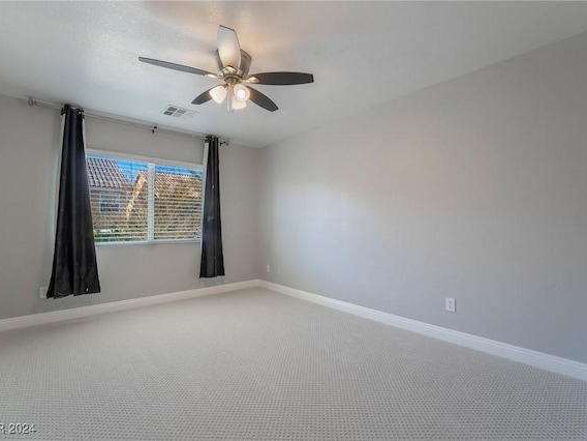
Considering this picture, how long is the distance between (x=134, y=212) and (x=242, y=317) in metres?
2.08

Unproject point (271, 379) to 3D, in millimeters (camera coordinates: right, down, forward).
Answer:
(-154, 1146, 2111)

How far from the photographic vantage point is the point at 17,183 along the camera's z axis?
3349 millimetres

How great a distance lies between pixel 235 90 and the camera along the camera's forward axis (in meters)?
2.35

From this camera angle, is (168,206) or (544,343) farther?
(168,206)

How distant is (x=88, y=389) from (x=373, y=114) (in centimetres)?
361

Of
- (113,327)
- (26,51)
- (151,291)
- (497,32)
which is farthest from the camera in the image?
(151,291)

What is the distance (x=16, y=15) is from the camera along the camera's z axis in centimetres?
203

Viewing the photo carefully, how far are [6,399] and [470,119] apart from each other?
4.07 m

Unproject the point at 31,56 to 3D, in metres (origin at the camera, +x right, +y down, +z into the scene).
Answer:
(-2.15, -1.35, 2.51)

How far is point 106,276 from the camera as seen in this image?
3845 mm

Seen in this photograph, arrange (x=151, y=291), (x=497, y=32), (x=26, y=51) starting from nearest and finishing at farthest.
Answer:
(x=497, y=32) < (x=26, y=51) < (x=151, y=291)

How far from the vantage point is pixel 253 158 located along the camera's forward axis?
526cm

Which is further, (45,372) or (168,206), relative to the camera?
(168,206)

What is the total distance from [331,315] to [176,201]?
2.80m

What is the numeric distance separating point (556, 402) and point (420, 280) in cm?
135

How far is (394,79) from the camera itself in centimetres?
275

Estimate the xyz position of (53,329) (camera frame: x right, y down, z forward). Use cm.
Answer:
(-253, 115, 321)

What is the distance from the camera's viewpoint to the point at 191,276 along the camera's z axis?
14.9 feet

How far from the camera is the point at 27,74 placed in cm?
281

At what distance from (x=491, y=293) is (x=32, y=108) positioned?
512 centimetres

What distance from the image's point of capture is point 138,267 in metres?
4.09

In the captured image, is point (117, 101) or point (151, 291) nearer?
point (117, 101)
